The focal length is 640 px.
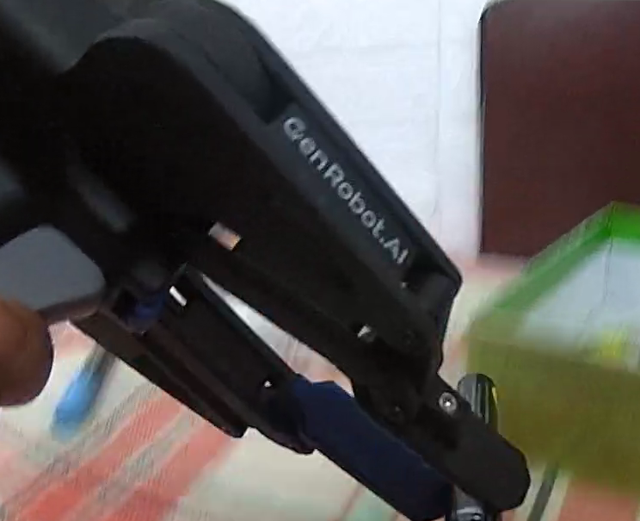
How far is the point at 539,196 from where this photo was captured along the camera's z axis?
53.8cm

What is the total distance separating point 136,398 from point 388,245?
0.30m

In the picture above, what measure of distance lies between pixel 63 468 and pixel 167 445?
61 millimetres

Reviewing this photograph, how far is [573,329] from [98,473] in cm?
28.3

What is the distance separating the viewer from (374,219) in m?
0.12

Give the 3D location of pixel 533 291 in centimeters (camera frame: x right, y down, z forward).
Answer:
(10.6, 1.4, 31.0)

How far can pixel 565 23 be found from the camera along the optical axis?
19.28 inches

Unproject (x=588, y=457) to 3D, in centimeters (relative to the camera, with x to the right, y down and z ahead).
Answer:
(11.3, 8.2, 24.6)

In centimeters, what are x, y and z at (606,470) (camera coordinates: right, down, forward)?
(12.0, 8.7, 24.1)

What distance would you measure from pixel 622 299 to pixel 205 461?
0.977ft

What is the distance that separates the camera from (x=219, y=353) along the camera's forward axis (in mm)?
175

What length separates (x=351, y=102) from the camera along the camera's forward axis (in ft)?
2.08

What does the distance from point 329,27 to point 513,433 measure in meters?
0.48

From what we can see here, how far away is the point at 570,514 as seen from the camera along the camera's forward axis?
0.23 meters

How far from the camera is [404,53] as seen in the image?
59.0cm

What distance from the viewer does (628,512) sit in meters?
0.22

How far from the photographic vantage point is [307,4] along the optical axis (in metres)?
0.63
